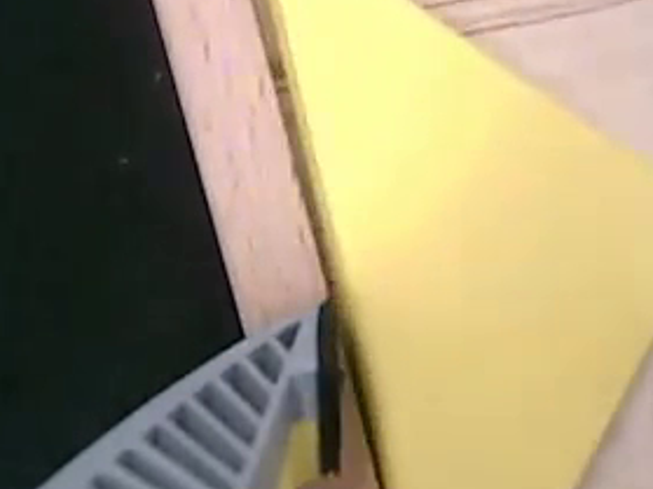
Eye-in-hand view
Is the large yellow triangle at x=469, y=260 at less than 7.4 centimeters from the camera?
Answer: no
how far away is pixel x=483, y=218 from the camera in this shot
I need it in centimetres. Use a full sentence.
Answer: The range from the camera to pixel x=483, y=218 is 13.1 centimeters.
I'd like to know the distance between the large yellow triangle at x=469, y=260 and pixel x=392, y=160. I need it in centimetres. Use a full sentence.
Answer: Measured in 3D, the distance from the large yellow triangle at x=469, y=260 to pixel x=392, y=160 is 1.6 centimeters.
Estimate how far from the lens pixel x=347, y=171 is. I need it in centimetres. Use a full sentence.
Answer: The distance from the camera to pixel x=347, y=171 comes out to 12.9 centimeters.
Range to pixel x=392, y=160? I need it in centimetres. Use a full sentence.
Answer: The distance between the lens and pixel x=392, y=160 is 12.9 centimeters.
